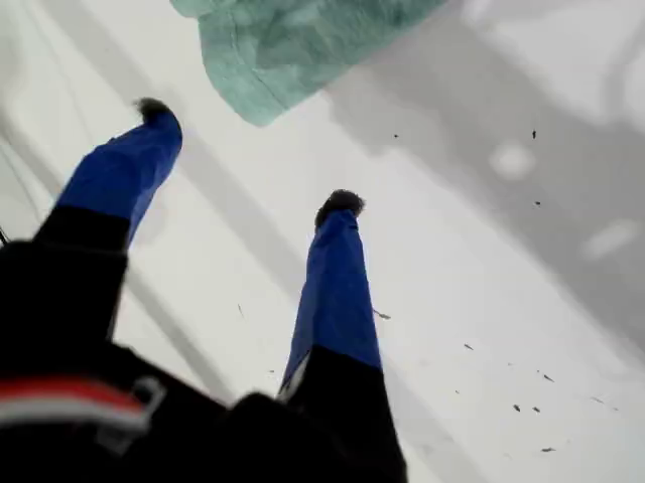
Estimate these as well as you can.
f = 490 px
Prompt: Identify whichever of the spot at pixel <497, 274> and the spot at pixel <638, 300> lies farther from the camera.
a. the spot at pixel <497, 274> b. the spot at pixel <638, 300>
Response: a

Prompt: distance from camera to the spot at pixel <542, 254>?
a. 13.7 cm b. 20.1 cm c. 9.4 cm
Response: b

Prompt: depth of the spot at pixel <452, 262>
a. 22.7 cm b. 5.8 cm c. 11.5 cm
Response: a

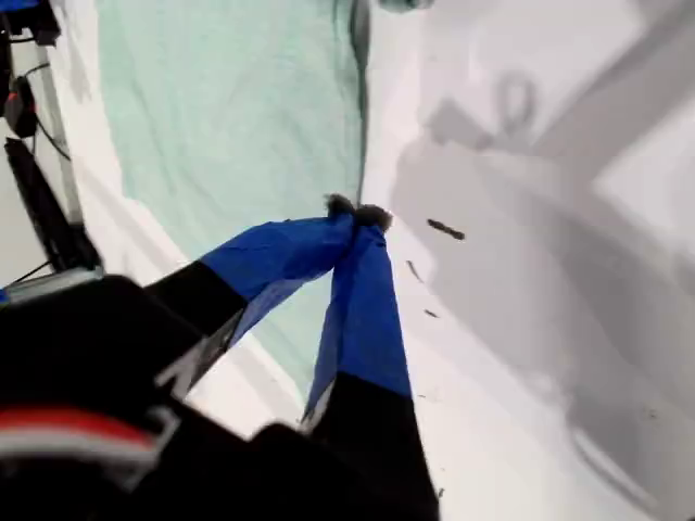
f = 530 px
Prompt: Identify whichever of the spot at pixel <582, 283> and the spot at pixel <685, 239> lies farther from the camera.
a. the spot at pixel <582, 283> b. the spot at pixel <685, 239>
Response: a

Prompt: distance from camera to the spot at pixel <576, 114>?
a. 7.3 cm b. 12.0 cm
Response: b

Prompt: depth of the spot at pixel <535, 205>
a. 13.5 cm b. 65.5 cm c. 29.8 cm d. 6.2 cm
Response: a

